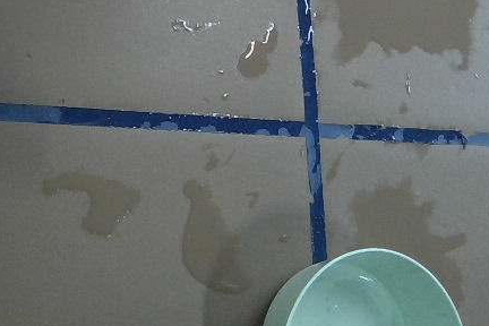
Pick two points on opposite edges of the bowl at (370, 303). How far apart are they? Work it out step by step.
True span ≈ 10.3 cm
Edge pixels: (272, 303), (453, 303)
Span in the image = 453 − 272 = 181 px
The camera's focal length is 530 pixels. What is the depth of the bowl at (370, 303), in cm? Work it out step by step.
Distance = focal length × true span ÷ span in the image = 530 × 10.3 ÷ 181 = 30.2 cm
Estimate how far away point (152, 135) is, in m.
0.30
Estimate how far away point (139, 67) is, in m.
0.31
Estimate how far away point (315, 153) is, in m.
0.34
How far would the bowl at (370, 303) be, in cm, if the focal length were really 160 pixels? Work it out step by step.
Distance = focal length × true span ÷ span in the image = 160 × 10.3 ÷ 181 = 9.1 cm
